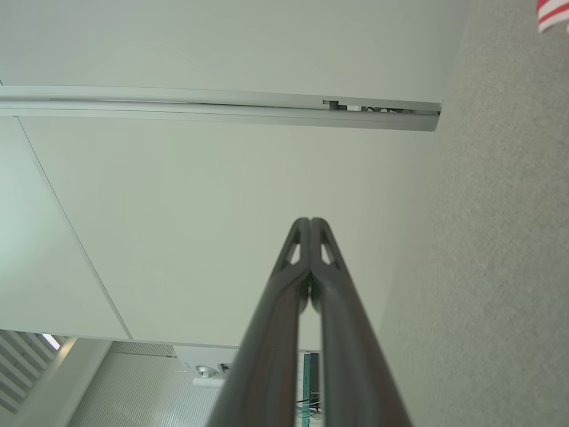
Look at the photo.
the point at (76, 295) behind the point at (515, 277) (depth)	103.1 centimeters
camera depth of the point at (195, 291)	109.9 centimeters
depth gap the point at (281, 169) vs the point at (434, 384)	45.6 centimeters
